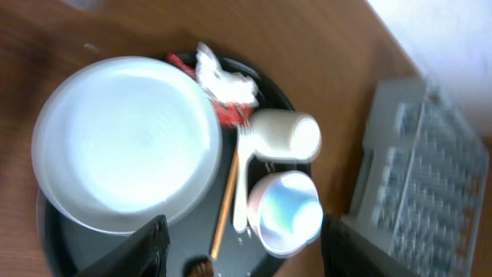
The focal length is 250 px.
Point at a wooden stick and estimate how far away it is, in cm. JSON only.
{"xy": [233, 173], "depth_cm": 35.9}
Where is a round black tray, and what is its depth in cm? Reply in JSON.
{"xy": [75, 245], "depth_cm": 25.4}
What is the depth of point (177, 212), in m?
0.31
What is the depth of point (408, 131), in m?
0.51
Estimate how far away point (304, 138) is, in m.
0.32
